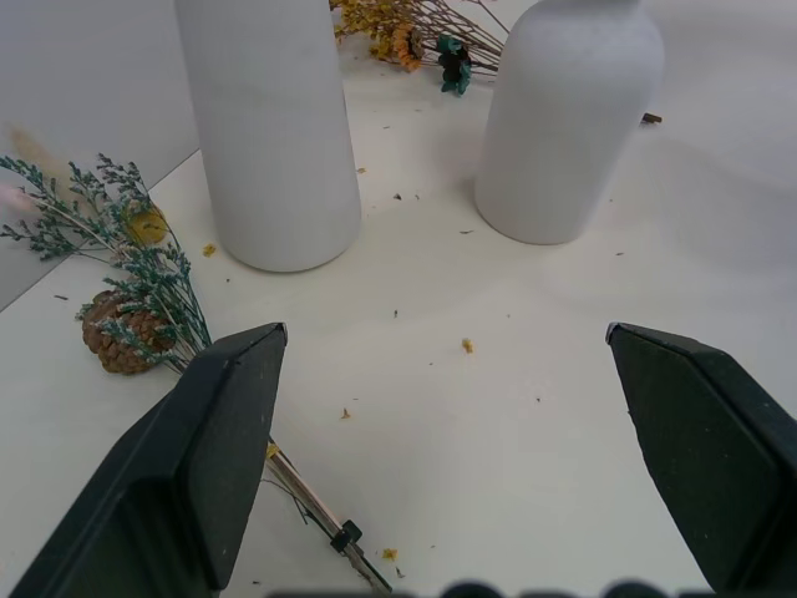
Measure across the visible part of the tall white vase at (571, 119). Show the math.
Real size ≈ 7.0 cm
Edges: (492, 102), (632, 132)
Size in the image = √((632 − 492)² + (132 − 102)²) = 143 px
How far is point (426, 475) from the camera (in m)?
0.21
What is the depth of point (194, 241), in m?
0.29
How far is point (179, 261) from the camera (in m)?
0.26
